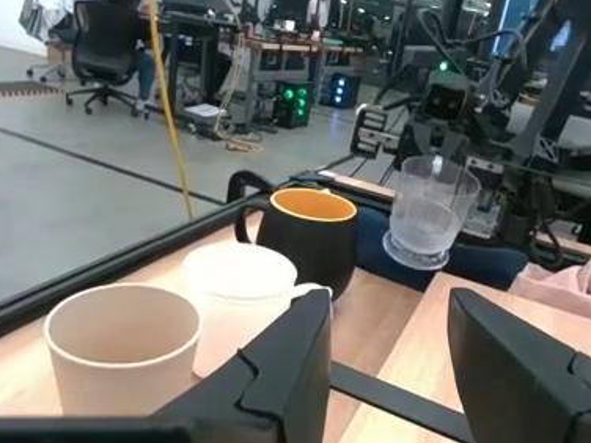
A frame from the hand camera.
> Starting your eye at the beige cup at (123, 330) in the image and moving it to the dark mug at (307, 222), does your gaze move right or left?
right
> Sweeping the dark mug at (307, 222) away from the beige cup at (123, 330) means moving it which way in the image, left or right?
right
